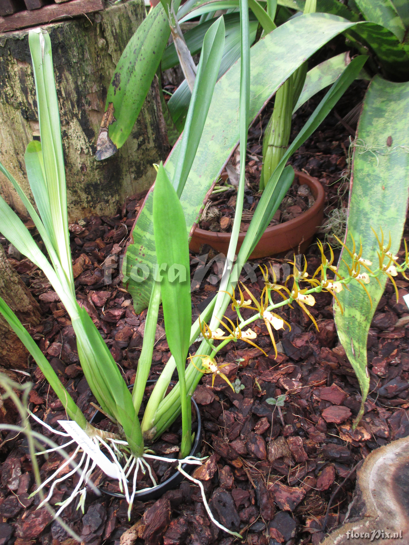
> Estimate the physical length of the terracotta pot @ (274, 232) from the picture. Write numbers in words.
twenty-three centimetres
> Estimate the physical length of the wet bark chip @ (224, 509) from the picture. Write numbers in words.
five centimetres
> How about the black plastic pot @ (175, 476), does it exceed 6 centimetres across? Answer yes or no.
yes
